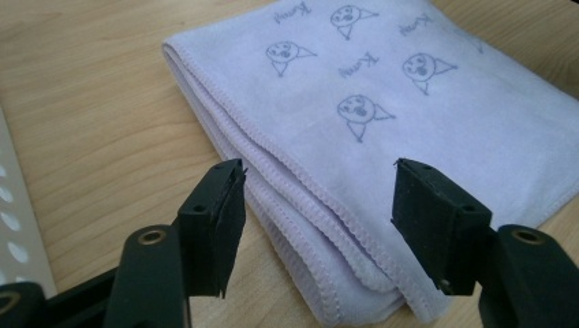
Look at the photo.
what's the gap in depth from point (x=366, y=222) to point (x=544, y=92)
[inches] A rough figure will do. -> Around 2 inches.
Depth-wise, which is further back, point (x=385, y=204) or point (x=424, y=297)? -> Point (x=385, y=204).
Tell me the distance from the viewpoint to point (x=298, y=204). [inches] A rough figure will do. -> Around 5 inches.
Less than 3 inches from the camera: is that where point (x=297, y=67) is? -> No.
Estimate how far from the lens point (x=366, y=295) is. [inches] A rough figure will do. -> Around 4 inches.
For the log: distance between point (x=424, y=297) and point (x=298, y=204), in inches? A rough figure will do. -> Around 2 inches.
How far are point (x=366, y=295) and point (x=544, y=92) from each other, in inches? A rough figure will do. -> Around 6 inches.
